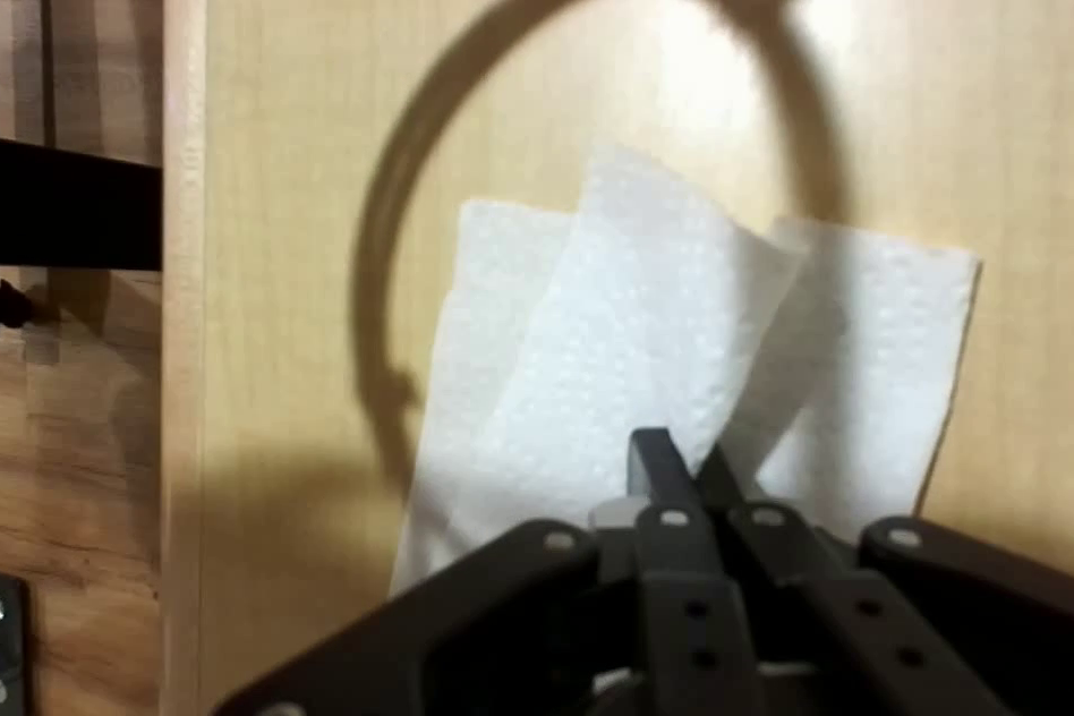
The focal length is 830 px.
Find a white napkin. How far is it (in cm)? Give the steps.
Pixel: (628, 321)
Opposite edges: (434, 355), (934, 449)
Size in the image = √((934 − 434)² + (449 − 355)²) = 509 px
Actual size ≈ 10.9 cm
Depth = focal length × actual size ÷ size in the image = 830 × 10.9 ÷ 509 = 17.8 cm
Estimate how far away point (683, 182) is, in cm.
16.9
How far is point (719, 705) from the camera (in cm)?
8.0
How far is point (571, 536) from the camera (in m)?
0.124
